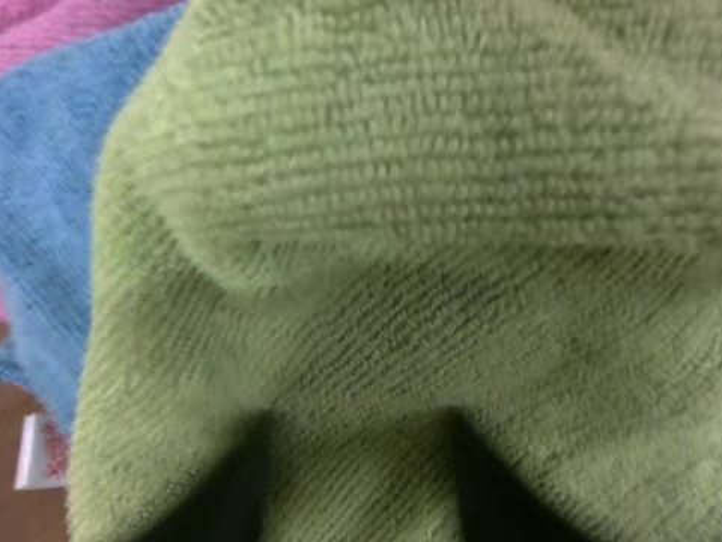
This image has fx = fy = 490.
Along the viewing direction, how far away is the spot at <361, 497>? Around 81 millimeters.
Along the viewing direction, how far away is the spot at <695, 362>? Around 75 millimeters.
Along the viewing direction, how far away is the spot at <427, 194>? Around 61 millimeters.
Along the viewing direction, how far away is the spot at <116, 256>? Around 69 millimeters.
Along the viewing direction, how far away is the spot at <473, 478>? Around 73 millimeters.
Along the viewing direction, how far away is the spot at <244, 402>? Around 78 millimeters.
